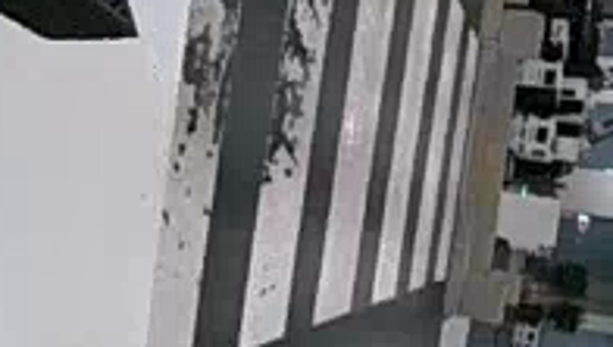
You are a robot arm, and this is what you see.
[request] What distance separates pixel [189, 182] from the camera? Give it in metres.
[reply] It's about 2.05m away.
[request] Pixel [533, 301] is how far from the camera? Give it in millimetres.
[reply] Its depth is about 13510mm.
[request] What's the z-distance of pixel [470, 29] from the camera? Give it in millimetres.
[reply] It's about 5759mm away.
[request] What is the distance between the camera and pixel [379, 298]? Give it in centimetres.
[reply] 418cm, roughly.
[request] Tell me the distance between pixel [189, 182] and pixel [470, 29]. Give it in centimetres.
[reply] About 429cm.
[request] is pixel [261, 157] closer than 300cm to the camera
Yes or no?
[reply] Yes
